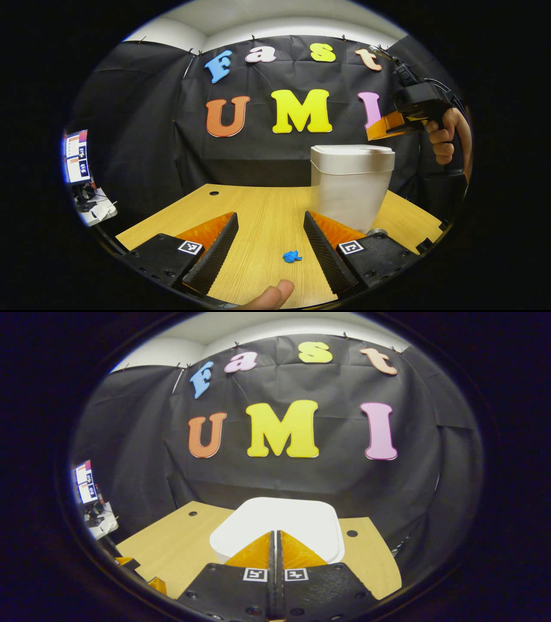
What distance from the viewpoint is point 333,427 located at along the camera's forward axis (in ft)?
1.770

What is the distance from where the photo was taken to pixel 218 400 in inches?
26.10

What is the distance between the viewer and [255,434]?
2.138ft

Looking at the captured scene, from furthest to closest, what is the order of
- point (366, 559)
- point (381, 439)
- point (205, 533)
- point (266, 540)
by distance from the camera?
point (205, 533) > point (381, 439) > point (366, 559) > point (266, 540)

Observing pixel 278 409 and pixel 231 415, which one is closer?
pixel 278 409

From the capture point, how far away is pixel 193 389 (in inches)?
26.49

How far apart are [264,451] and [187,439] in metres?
0.575

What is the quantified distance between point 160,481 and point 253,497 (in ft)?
2.538

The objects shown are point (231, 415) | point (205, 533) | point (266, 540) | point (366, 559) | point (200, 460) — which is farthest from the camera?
point (200, 460)

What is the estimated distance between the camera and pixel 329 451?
22.52 inches

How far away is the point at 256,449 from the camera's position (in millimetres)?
669

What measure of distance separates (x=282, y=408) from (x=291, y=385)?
0.157 meters

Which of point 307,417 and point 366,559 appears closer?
point 366,559

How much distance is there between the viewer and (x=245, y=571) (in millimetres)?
63

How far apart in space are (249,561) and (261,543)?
0.033 meters

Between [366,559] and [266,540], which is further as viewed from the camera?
[366,559]

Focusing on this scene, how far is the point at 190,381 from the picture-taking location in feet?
2.152

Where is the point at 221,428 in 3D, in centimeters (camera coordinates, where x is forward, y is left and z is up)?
(69.3, 31.7, 27.7)

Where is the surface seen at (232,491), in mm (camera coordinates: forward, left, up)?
(747, 254, -129)

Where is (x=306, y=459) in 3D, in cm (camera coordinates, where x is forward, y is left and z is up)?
(61.5, -13.5, 6.4)

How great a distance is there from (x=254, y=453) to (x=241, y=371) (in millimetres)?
593

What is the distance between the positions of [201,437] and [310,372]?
2.476 feet

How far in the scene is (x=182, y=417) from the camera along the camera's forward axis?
74.0cm
